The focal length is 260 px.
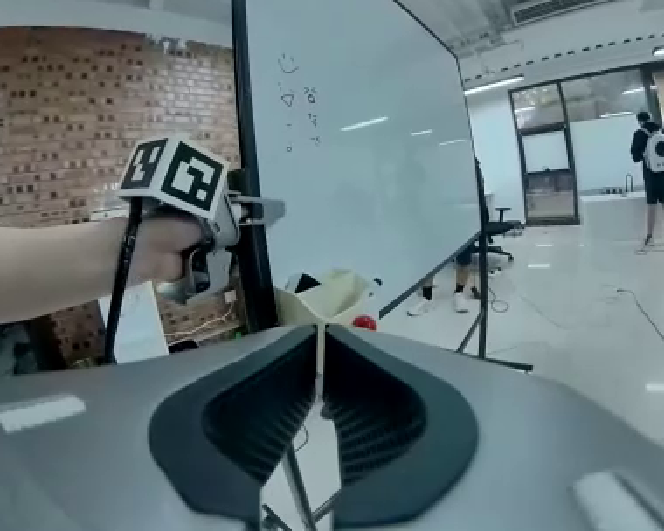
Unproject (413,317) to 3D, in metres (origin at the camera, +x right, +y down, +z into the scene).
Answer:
(0.589, 0.389, 1.932)

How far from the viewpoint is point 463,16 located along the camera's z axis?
1.590 m

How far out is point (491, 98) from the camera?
2962mm

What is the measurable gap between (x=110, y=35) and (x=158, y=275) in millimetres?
1919

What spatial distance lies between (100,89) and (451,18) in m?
2.898

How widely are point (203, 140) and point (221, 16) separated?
3.343 ft

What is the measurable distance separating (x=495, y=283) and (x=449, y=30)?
2.503m

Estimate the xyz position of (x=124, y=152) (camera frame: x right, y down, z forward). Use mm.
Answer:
(-1215, -589, 1197)

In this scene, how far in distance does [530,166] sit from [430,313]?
306.4cm

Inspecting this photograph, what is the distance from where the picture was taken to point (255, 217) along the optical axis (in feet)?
0.891

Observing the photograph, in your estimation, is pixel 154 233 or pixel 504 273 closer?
pixel 154 233

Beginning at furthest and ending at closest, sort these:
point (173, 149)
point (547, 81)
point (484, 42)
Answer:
point (547, 81) > point (484, 42) > point (173, 149)

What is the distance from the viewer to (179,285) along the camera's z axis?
22.9cm

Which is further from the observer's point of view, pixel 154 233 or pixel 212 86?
pixel 212 86

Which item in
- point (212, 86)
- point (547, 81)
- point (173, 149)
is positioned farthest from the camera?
point (547, 81)

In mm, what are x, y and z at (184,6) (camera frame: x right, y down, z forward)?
(-1065, -1729, 1115)

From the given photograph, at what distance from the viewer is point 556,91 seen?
249.8cm

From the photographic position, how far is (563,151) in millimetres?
2810

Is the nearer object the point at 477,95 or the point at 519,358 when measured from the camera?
the point at 519,358

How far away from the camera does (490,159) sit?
3.289 meters

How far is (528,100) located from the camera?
9.117 ft

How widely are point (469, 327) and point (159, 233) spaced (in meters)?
1.871

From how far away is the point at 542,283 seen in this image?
1.941 metres
